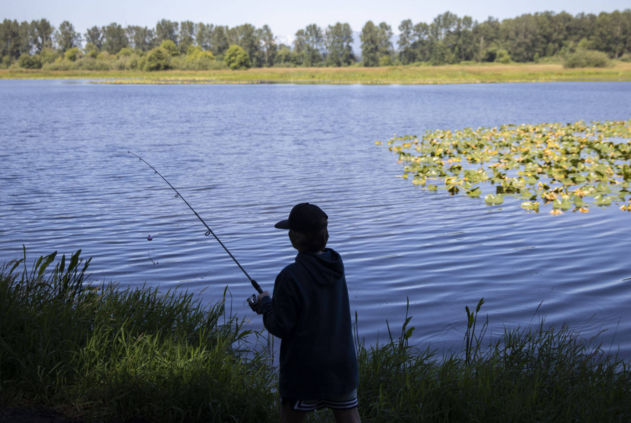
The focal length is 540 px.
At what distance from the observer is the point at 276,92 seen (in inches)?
2203

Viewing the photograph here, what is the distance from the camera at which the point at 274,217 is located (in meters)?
9.20

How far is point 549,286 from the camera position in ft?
19.5

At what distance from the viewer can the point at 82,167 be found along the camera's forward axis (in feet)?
46.0

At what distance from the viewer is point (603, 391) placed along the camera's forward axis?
10.7 feet

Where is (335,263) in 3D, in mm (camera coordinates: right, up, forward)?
(97, -248, 2541)

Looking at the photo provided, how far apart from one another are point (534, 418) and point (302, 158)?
44.3ft

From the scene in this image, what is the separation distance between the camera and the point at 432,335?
477 cm

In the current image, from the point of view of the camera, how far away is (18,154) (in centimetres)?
1577

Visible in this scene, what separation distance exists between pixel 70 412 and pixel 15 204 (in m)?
8.04

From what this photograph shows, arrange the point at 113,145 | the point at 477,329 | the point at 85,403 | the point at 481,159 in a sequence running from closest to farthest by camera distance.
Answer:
the point at 85,403 → the point at 477,329 → the point at 481,159 → the point at 113,145

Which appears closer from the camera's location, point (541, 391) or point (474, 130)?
point (541, 391)

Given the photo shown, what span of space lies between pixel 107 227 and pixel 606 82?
256 ft

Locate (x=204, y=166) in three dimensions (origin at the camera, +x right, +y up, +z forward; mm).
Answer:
(-3026, 1238, 14664)

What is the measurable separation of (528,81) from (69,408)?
85603 mm

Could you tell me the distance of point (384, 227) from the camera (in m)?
8.51

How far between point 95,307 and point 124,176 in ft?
31.3

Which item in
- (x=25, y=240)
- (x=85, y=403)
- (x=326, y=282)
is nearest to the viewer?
(x=326, y=282)

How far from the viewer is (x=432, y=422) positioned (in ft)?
9.78

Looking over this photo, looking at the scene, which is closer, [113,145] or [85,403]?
[85,403]

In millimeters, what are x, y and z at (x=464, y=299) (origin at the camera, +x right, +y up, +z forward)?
(1553, -920, 5582)

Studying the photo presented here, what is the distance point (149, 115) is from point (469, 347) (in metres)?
28.7

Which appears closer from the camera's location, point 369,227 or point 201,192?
point 369,227
